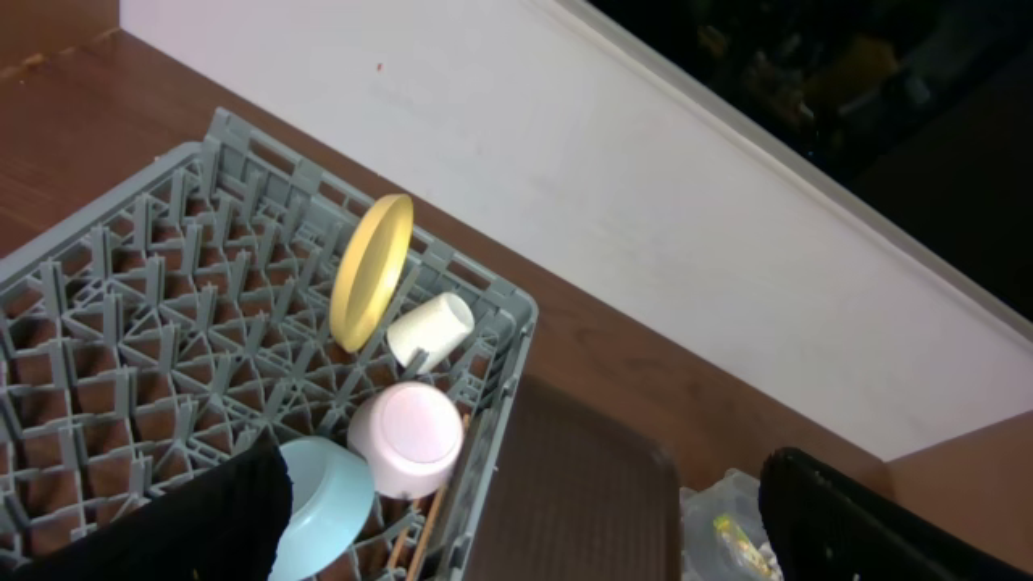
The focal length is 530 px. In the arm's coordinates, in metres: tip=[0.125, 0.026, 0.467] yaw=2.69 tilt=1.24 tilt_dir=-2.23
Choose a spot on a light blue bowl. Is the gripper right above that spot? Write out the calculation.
Light blue bowl: at (331, 478)
Going straight down, the gripper lands: below the picture
Offset right in the picture ≈ 0.034 m
Offset up in the picture ≈ 0.129 m
Picture right, in the arm's axes = (cos(yaw), sin(yaw)) = (cos(2.69), sin(2.69)) = (-0.900, 0.436)
Picture up, in the arm's axes = (-sin(yaw), cos(yaw)) = (-0.436, -0.900)
Move = offset right * picture right + offset up * picture up = 0.034 * (-0.900, 0.436) + 0.129 * (-0.436, -0.900) = (-0.087, -0.101) m
New position = tip + move = (0.125, 0.026) + (-0.087, -0.101) = (0.038, -0.075) m
Length of the move = sqrt((-0.087)^2 + (-0.101)^2) = 0.133 m
Lined up (within 0.02 m)? 0.133 >= 0.02, so no
